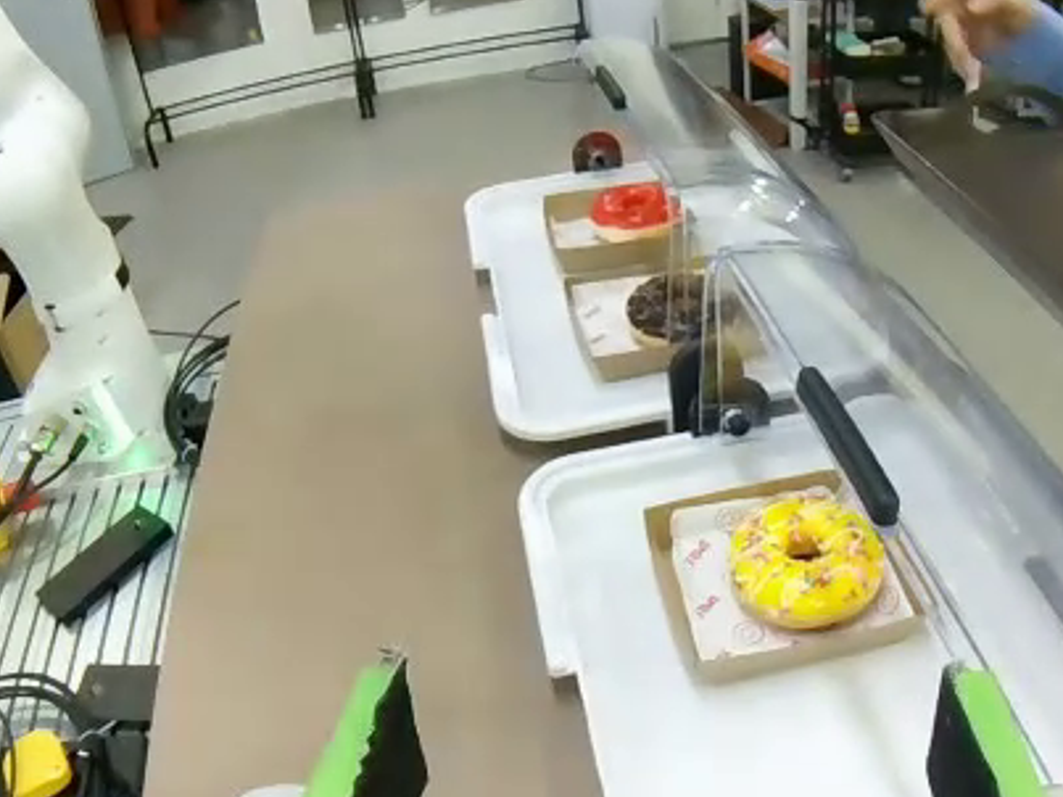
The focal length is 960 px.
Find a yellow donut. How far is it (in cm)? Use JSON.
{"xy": [808, 555], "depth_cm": 58.1}
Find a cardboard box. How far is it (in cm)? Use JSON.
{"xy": [890, 621], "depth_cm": 52.7}
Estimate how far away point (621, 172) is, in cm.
108.5
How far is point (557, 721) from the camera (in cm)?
51.6
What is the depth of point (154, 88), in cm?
375.3
